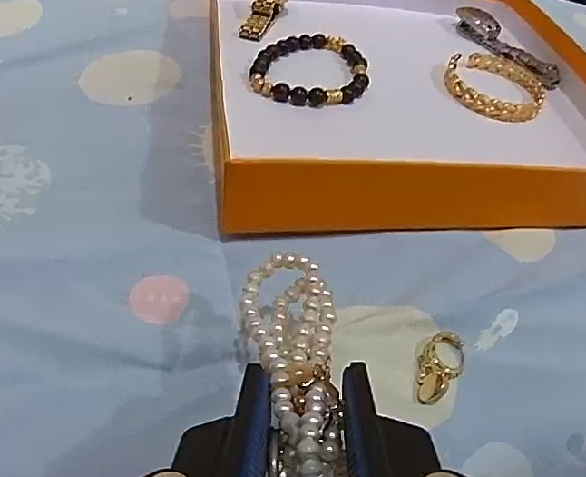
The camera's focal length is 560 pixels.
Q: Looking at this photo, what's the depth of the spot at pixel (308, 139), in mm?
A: About 231 mm.
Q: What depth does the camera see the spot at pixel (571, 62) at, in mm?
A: About 285 mm.
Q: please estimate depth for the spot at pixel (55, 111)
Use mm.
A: About 228 mm.
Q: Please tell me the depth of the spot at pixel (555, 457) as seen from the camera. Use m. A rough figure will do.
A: About 0.15 m.
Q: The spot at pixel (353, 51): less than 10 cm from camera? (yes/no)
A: No.
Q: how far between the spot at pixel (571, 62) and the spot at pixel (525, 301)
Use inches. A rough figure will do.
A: About 7 in.
